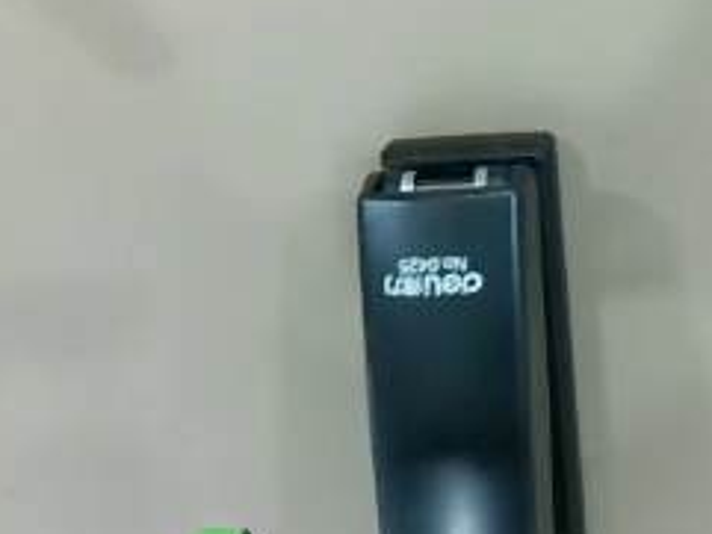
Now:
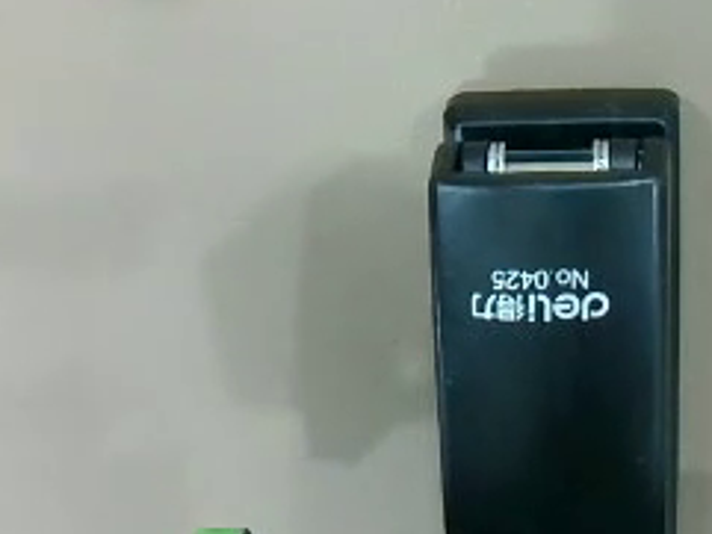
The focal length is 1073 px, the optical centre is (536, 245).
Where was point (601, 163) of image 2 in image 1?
[480, 182]
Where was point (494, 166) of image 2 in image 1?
[405, 187]
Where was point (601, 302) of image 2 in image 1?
[475, 280]
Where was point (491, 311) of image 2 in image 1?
[399, 289]
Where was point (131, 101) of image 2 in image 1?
[151, 151]
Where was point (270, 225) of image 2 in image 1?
[257, 246]
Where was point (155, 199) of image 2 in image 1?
[170, 227]
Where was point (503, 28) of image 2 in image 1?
[424, 90]
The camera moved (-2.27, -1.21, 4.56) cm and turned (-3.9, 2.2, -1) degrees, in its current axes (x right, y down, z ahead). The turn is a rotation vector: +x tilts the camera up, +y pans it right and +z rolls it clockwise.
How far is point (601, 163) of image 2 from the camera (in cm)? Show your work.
In image 1: (480, 182)
Lens distortion: small
With the camera's turn undone = (480, 182) rotated by (3.9, -2.2, 1) degrees = (440, 107)
Parallax in x = 440 - 601 = -161 px
Pixels from centre = 440 - 536 = -96 px
Depth = (focal length × move right - pixels from centre × move ahead) / parallax = (1073 × (-2.27) - (-96) × 4.56) / (-161) = (-2435.71 - (-437.76)) / (-161) = -1997.95 / (-161) = 12.4 cm
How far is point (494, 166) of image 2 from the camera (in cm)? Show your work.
In image 1: (405, 187)
Lens distortion: small
With the camera's turn undone = (405, 187) rotated by (3.9, -2.2, 1) degrees = (364, 110)
Parallax in x = 364 - 494 = -130 px
Pixels from centre = 364 - 536 = -172 px
Depth = (focal length × move right - pixels from centre × move ahead) / parallax = (1073 × (-2.27) - (-172) × 4.56) / (-130) = (-2435.71 - (-784.32)) / (-130) = -1651.39 / (-130) = 12.7 cm
